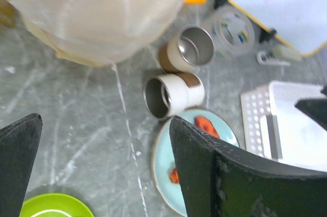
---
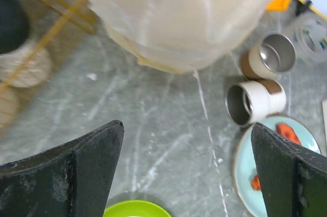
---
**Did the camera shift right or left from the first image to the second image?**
Left

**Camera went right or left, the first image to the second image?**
Left

